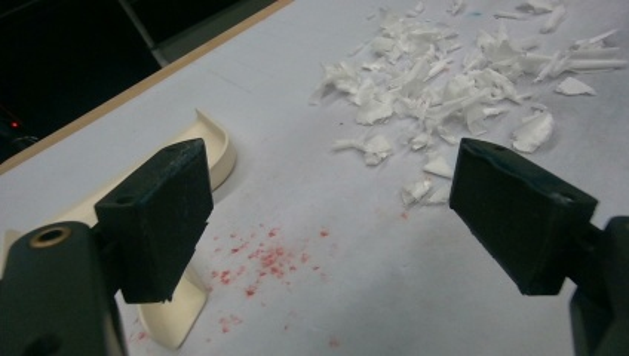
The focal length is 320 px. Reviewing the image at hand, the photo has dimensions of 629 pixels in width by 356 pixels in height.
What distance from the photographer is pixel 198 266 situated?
0.193 m

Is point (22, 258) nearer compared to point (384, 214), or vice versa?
point (22, 258)

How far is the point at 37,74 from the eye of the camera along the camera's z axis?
1411 mm

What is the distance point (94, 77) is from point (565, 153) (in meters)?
1.826

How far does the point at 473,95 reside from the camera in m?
0.198

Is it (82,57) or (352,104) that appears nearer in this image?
(352,104)

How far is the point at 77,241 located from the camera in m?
0.064

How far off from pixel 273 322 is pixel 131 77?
68.37 inches

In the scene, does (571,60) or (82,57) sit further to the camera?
(82,57)

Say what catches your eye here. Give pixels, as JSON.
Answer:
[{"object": "cream dustpan", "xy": [215, 152]}]

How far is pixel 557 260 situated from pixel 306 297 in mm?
115

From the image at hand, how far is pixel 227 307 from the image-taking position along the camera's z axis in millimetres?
169

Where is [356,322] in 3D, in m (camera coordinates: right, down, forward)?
(0.019, 0.066, 0.147)

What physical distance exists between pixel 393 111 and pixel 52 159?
354 mm

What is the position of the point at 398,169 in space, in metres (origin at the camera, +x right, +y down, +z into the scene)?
(0.052, -0.005, 0.201)

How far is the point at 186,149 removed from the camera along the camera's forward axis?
96 millimetres

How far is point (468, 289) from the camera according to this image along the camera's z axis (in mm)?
143

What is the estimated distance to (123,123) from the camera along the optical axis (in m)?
0.353
